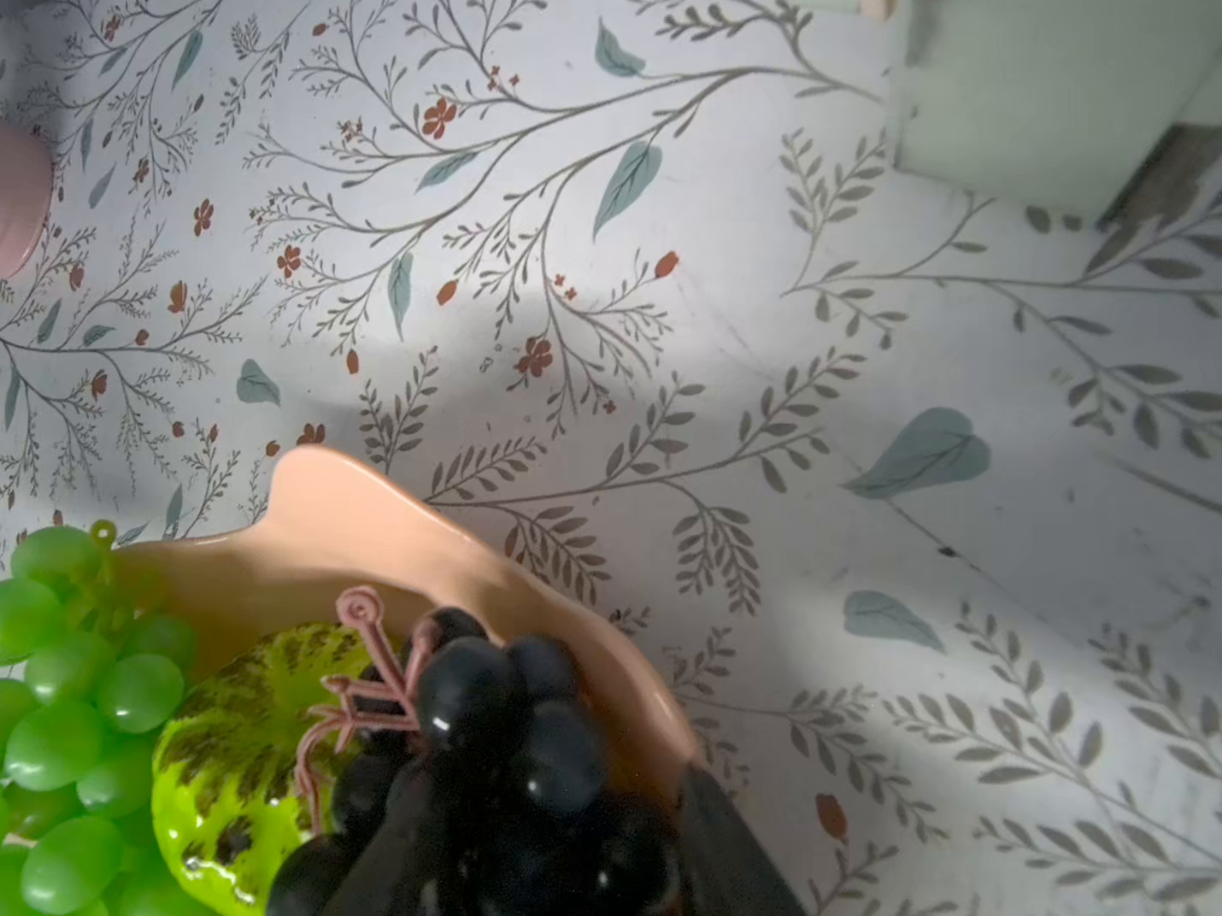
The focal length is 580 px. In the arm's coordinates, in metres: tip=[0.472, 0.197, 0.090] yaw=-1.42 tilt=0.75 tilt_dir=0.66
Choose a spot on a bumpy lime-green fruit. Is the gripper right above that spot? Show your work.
Bumpy lime-green fruit: pixel (228, 814)
Where the gripper would land: (683, 717)
Offset right in the picture ~ -0.086 m
Offset up in the picture ~ -0.015 m
Picture right, in the arm's axes = (cos(yaw), sin(yaw)) = (cos(-1.42), sin(-1.42)) = (0.150, -0.989)
Picture up, in the arm's axes = (-sin(yaw), cos(yaw)) = (0.989, 0.150)
Move = offset right * picture right + offset up * picture up = -0.086 * (0.150, -0.989) + (-0.015) * (0.989, 0.150) = (-0.028, 0.083) m
New position = tip + move = (0.472, 0.197) + (-0.028, 0.083) = (0.444, 0.280) m
Length of the move = sqrt((-0.028)**2 + 0.083**2) = 0.088 m
Lined up (within 0.02 m)? 0.088 >= 0.02, so no
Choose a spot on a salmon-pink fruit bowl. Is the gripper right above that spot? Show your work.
Salmon-pink fruit bowl: pixel (342, 533)
Where the gripper would land: (683, 717)
Offset right in the picture ~ -0.080 m
Offset up in the picture ~ 0.047 m
Picture right, in the arm's axes = (cos(yaw), sin(yaw)) = (cos(-1.42), sin(-1.42)) = (0.150, -0.989)
Picture up, in the arm's axes = (-sin(yaw), cos(yaw)) = (0.989, 0.150)
Move = offset right * picture right + offset up * picture up = -0.080 * (0.150, -0.989) + 0.047 * (0.989, 0.150) = (0.034, 0.086) m
New position = tip + move = (0.472, 0.197) + (0.034, 0.086) = (0.506, 0.283) m
Length of the move = sqrt(0.034**2 + 0.086**2) = 0.092 m
Lined up (within 0.02 m)? 0.092 >= 0.02, so no
